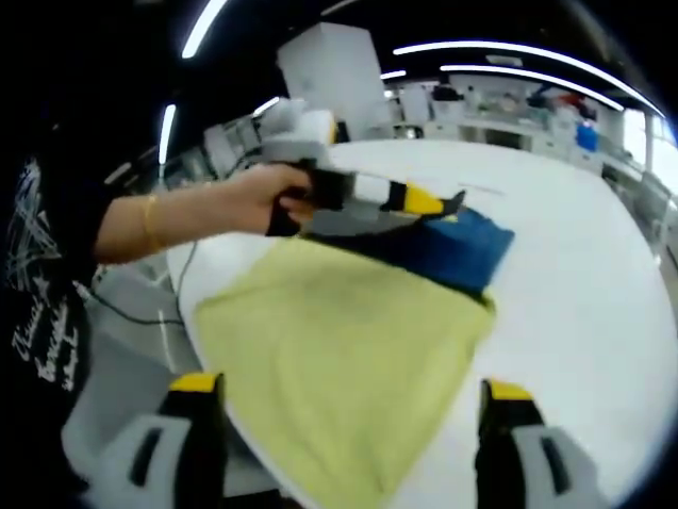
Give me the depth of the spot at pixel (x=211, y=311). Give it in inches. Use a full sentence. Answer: The spot at pixel (x=211, y=311) lies at roughly 12.2 in from the camera.
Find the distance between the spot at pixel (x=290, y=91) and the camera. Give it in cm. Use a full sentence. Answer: From the lens, the spot at pixel (x=290, y=91) is about 270.7 cm away.
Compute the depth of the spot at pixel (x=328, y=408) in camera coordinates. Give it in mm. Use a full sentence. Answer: From the viewpoint of this photo, the spot at pixel (x=328, y=408) is 156 mm away.
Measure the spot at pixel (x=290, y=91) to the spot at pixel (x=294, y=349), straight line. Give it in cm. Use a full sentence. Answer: Taking depth into account, the spot at pixel (x=290, y=91) and the spot at pixel (x=294, y=349) are 368.3 cm apart.
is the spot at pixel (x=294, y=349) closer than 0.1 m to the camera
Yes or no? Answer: no
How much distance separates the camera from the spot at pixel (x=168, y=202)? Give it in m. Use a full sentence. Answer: Relative to the camera, the spot at pixel (x=168, y=202) sits at a depth of 0.179 m.
